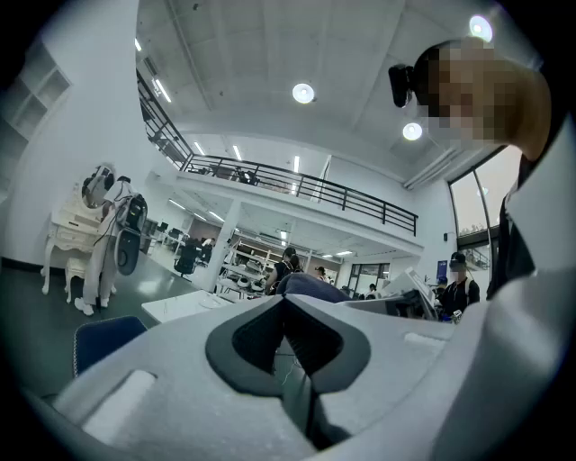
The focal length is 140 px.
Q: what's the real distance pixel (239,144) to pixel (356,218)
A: 624 cm.
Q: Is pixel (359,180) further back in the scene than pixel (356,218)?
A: Yes.
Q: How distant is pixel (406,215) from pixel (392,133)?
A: 292 cm.
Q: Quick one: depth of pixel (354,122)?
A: 363 cm.
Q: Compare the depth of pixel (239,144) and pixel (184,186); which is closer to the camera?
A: Pixel (184,186).
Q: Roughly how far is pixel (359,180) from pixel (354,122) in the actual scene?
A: 207 cm.
